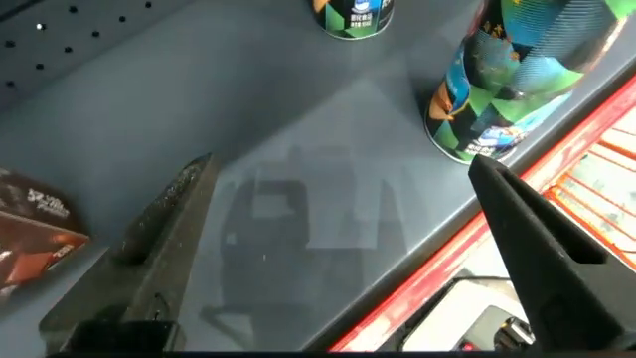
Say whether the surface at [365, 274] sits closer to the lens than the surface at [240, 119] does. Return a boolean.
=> True
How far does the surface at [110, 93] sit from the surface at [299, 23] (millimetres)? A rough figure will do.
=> About 160 mm.
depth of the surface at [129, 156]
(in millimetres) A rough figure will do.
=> About 230 mm.
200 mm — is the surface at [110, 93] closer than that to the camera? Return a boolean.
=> False
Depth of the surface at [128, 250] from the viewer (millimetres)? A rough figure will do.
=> About 83 mm.
